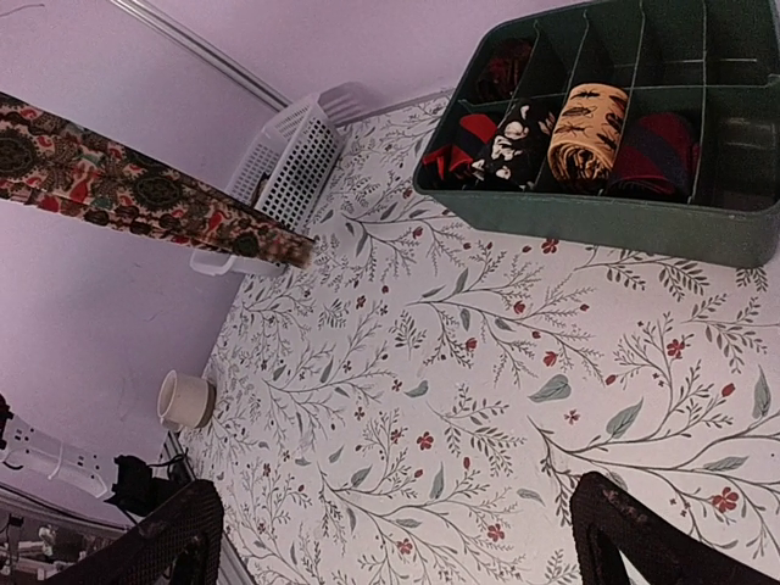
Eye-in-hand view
Report the distance the green tray @ 726,73 lies ahead of the fingertips along the gripper's heading. Use meters. A rough figure will do.
=> 0.24 m
Is the gripper going to be short of the small roll @ 586,134 even after moving 0.1 m in the direction it points?
=> yes
What left/right and up/down correction puts the green tray @ 726,73 dead ahead of the jaws? Use meters. A rough figure will do.
=> right by 0.30 m, up by 0.15 m
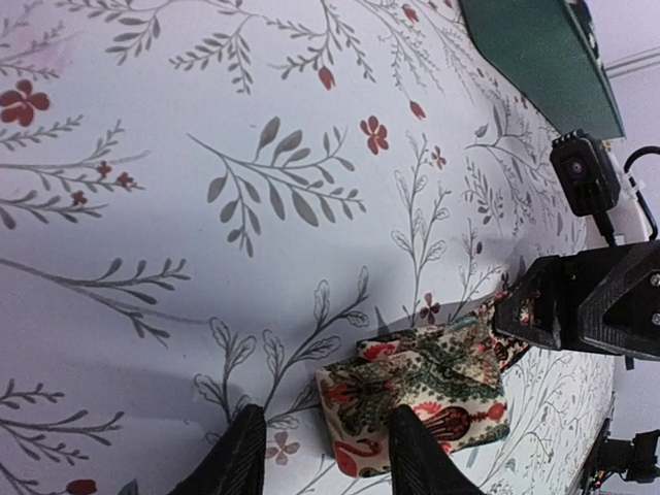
Report the distance the green tray @ 534,41 lies ahead of the fingertips along the gripper's heading. Use meters. A rough figure will do.
=> 0.18 m
What left/right and up/down correction puts the green tray @ 534,41 dead ahead of the jaws? Use meters. A rough figure will do.
=> right by 0.15 m, up by 0.13 m
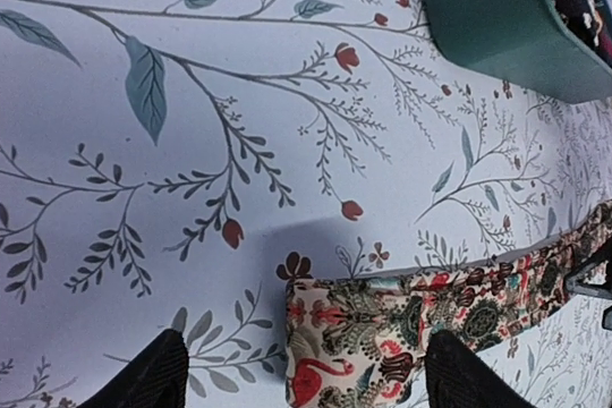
Report the distance the green tray @ 496,25 lies ahead of the fingertips along the gripper's heading. Use meters. A rough figure will do.
=> 0.14 m
What left/right and up/down correction puts the green tray @ 496,25 dead ahead of the jaws? Use meters. A rough figure will do.
=> right by 0.11 m, up by 0.07 m
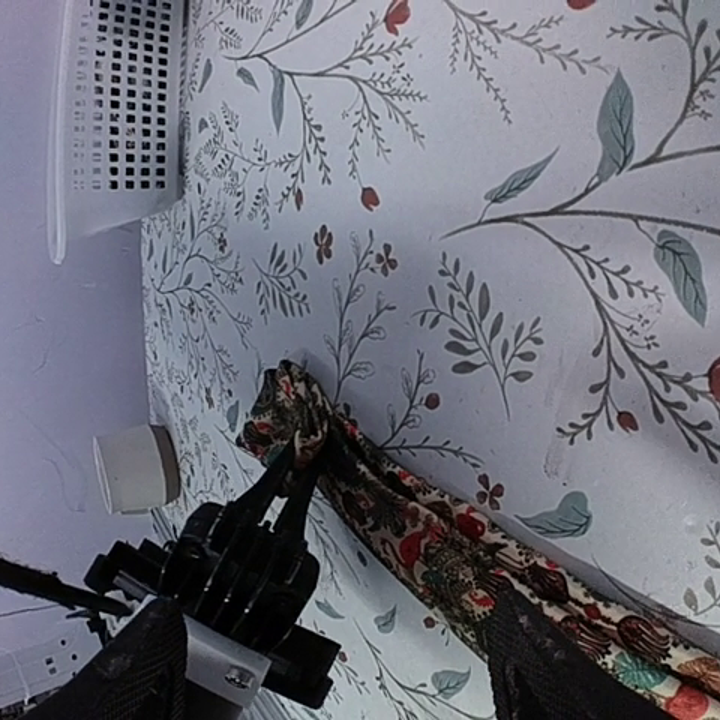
Report the distance the dark brown floral fabric necktie @ 432,539 lies ahead of the fingertips along the gripper's heading. Use meters. A rough figure will do.
=> 0.07 m
